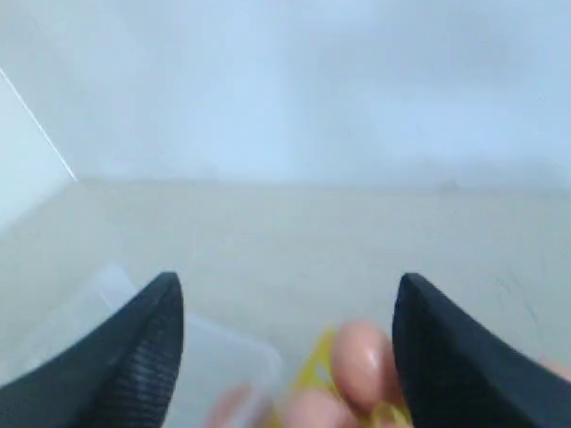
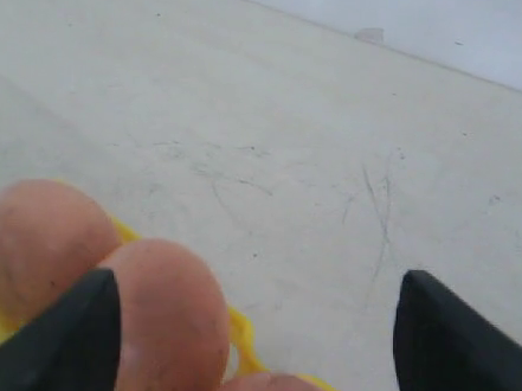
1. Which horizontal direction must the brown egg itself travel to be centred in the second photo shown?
right
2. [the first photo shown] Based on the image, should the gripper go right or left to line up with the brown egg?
right
